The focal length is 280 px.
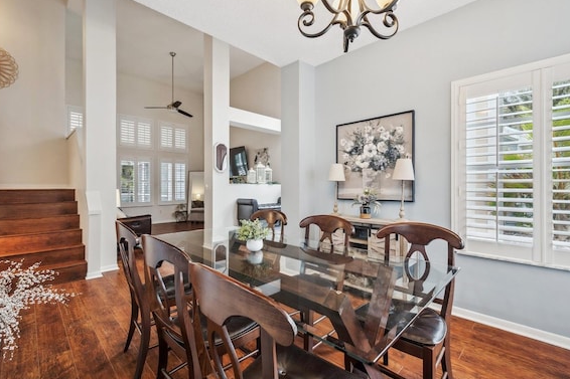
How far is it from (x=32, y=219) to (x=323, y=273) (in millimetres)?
4338

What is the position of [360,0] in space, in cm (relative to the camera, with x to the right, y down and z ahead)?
(49, -121, 178)

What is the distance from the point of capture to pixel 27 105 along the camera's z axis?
508 centimetres

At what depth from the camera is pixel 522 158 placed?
2255mm

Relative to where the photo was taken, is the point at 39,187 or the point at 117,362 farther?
the point at 39,187

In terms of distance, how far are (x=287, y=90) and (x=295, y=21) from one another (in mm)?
1122

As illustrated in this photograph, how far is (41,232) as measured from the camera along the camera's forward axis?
4.02m

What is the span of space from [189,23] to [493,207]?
11.9 feet

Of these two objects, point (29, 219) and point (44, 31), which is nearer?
point (29, 219)

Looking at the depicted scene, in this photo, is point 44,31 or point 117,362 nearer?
point 117,362

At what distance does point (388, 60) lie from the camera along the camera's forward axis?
3.16 meters

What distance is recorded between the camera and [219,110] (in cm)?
541

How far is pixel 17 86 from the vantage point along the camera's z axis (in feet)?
16.2

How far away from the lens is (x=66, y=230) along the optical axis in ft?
13.4

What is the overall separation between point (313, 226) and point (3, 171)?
5.35 m

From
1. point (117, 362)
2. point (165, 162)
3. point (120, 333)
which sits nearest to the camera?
point (117, 362)

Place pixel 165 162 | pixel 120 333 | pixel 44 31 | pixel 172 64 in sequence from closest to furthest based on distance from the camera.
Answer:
pixel 120 333
pixel 44 31
pixel 172 64
pixel 165 162

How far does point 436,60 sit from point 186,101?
8.46 metres

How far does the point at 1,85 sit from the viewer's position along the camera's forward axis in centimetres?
481

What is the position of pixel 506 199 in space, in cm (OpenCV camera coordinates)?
(191, 9, 232)

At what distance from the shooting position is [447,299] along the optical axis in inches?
63.9

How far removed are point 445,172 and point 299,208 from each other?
1836mm

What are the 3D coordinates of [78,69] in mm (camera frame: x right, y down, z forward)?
(-5257, -3054, 7374)
